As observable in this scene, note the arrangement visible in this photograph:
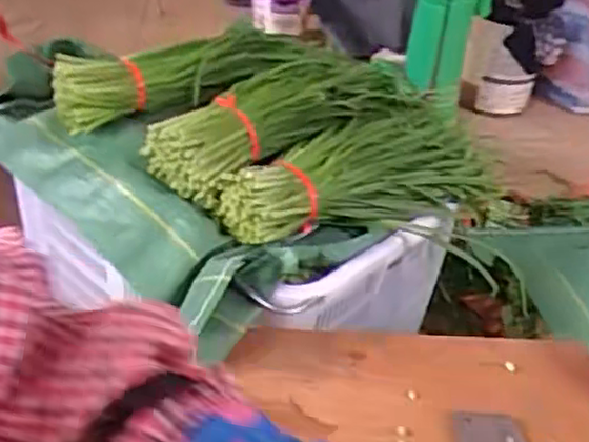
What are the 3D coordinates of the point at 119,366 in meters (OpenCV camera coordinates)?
(-0.079, 0.066, 0.345)

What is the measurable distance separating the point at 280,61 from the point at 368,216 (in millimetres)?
297

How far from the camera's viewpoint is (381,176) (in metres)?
0.951

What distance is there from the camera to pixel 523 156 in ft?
5.860

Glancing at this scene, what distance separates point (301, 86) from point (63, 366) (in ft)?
2.326

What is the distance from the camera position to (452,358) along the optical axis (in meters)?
0.866

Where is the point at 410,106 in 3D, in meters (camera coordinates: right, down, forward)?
(0.172, -0.169, 1.109)

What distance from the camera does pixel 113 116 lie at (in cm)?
100.8

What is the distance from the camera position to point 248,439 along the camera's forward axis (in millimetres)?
327

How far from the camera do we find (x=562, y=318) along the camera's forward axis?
1230 millimetres

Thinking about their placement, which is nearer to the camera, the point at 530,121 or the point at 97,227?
the point at 97,227

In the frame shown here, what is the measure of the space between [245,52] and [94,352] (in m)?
0.824

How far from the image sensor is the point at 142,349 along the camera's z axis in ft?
1.149

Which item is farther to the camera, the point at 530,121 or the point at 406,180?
the point at 530,121

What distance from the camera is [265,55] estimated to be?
110.7cm

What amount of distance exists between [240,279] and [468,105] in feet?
4.292

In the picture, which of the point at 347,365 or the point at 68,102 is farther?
the point at 68,102

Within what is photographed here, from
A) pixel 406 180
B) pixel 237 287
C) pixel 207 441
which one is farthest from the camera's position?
pixel 406 180

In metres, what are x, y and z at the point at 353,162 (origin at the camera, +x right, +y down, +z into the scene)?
(0.075, -0.074, 0.945)

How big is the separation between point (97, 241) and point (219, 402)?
581 mm

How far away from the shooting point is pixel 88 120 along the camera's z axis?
987mm

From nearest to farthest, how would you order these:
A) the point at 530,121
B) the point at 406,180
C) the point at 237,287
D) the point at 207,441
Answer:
the point at 207,441, the point at 237,287, the point at 406,180, the point at 530,121

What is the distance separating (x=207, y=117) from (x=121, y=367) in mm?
599
